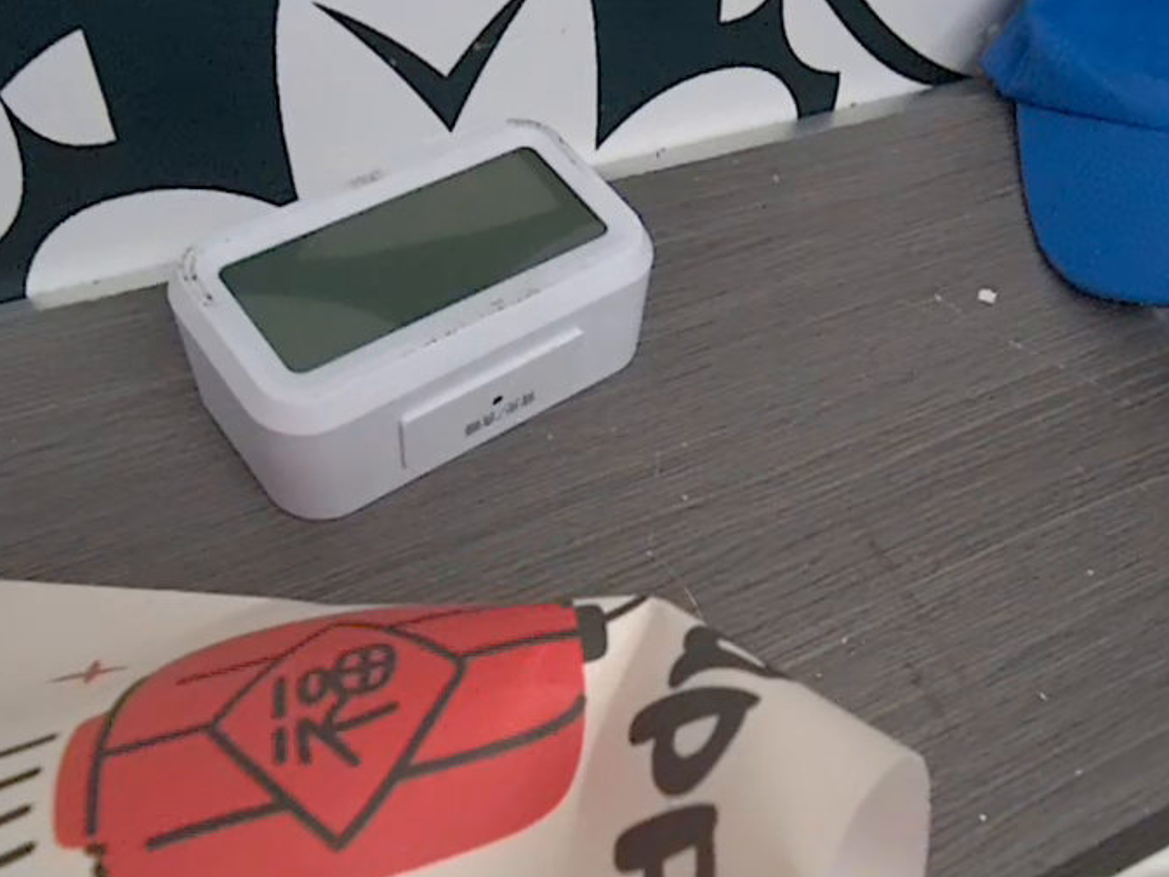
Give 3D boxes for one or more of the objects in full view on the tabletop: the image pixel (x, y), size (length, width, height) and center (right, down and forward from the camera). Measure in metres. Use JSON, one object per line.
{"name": "white digital clock", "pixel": [356, 342], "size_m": [0.134, 0.077, 0.049], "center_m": [-0.050, -0.025, 0.374]}

